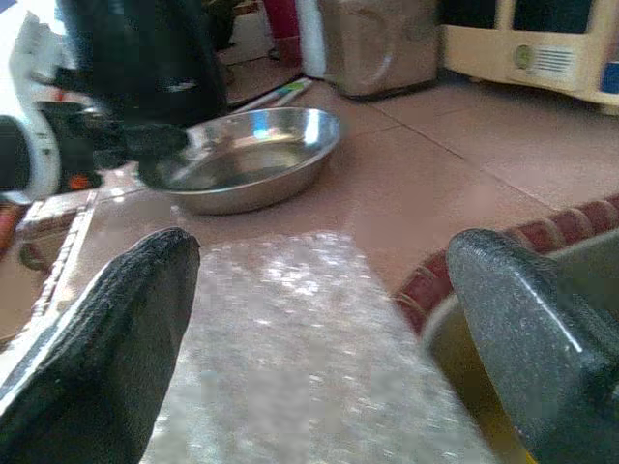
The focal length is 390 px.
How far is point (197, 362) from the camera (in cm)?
12.9
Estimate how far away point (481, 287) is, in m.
0.083
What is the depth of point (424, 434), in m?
0.095
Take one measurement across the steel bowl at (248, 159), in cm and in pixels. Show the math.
True size ≈ 14.6 cm
Edges: (151, 187), (339, 135)
Apparent size = √((339 - 151)² + (187 - 135)²) = 195 px
